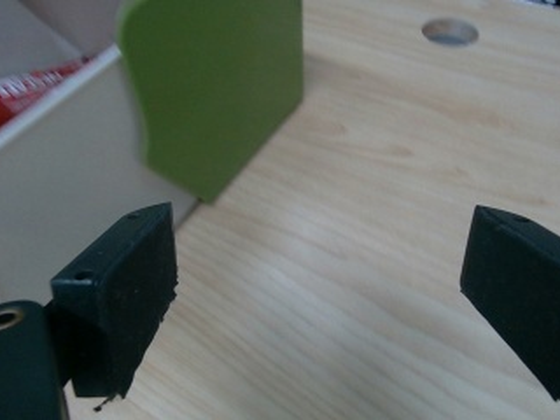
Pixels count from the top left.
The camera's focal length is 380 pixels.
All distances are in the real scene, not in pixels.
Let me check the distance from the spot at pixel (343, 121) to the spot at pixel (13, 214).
8.5 inches

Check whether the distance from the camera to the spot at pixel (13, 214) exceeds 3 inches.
Yes

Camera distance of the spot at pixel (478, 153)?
10.0 inches

